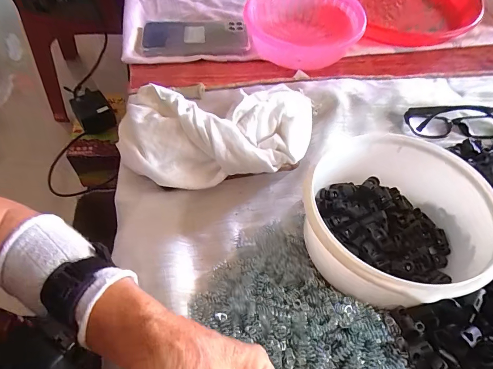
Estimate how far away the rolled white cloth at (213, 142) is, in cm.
37.5
